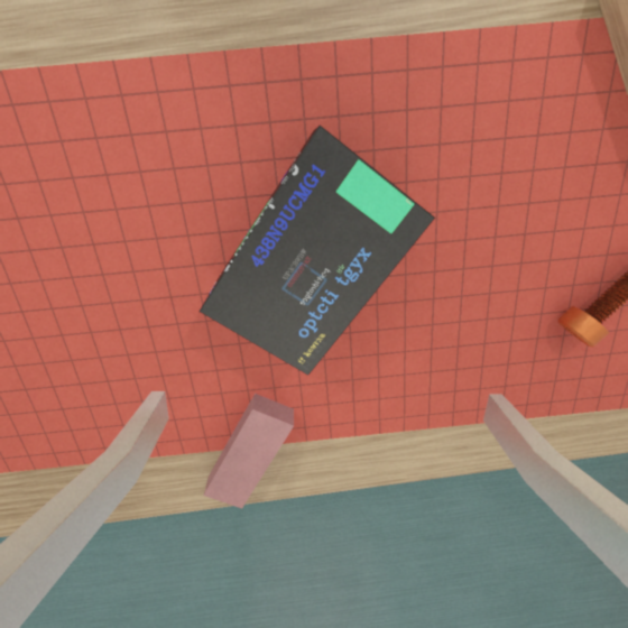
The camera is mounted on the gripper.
(1) Which is closer to where the photo was taken from, the block near [249, 451] or the box near [315, 254]?
A. the box B. the block
Solution: A
(2) From the camera's point of view, which is nearer: the spot at [108, 193] or the spot at [578, 398]?
A. the spot at [578, 398] B. the spot at [108, 193]
Solution: B
(3) Determine whether the spot at [90, 437] is positioned farther from the camera than the spot at [570, 585].
A. No B. Yes
Solution: A
(4) Which one is more in the foreground, the spot at [147, 72] or the spot at [156, 291]?
A. the spot at [156, 291] B. the spot at [147, 72]
Solution: B
(5) What's the straight distance from the box near [315, 254] over to the spot at [570, 585]?
A. 131mm B. 1281mm C. 599mm D. 280mm
Solution: C
(6) How far is the spot at [225, 516] from where the picture was taken?
A. 676mm B. 1686mm C. 1068mm D. 2663mm
Solution: A
